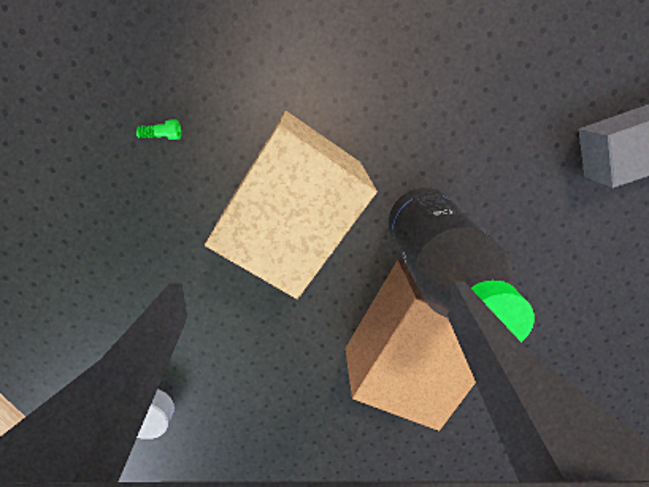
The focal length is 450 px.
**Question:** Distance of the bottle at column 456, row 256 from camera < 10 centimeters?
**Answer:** No

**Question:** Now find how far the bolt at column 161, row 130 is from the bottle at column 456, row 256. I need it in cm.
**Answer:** 20.2 centimeters

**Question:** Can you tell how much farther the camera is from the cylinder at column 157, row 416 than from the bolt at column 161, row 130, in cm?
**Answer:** 7.1 centimeters

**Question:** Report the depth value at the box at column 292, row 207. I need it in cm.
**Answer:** 24.1 centimeters

